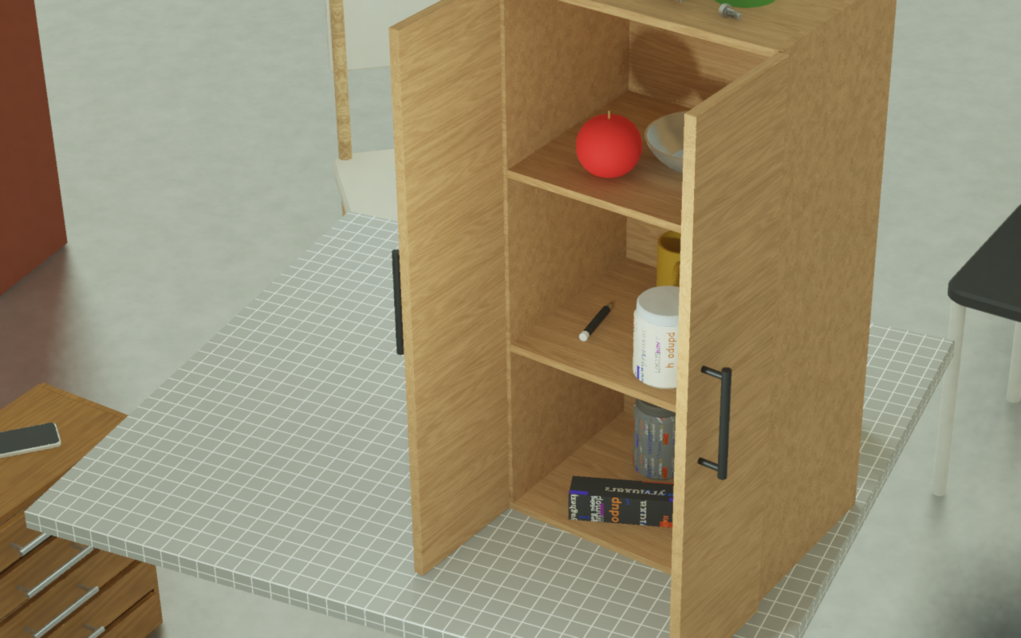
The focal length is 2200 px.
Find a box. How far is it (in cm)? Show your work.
Location: (621, 502)
Endpoints: (619, 522), (622, 479)
Apparent span = sqrt((622 - 619)^2 + (522 - 479)^2) = 43 px
Physical span: about 5.5 cm
Depth = focal length * physical span / apparent span = 2200 * 5.5 / 43 = 281.4 cm
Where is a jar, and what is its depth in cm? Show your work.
Location: (656, 336)
Endpoints: (654, 386), (657, 287)
Apparent span = sqrt((657 - 654)^2 + (386 - 287)^2) = 99 px
Physical span: about 12.0 cm
Depth = focal length * physical span / apparent span = 2200 * 12.0 / 99 = 266.7 cm
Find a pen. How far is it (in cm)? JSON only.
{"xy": [595, 322], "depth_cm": 277.3}
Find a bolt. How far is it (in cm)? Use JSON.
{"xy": [729, 12], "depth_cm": 237.8}
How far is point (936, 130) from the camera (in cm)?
557.3
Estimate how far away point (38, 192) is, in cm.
498.6
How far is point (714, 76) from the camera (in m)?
2.71
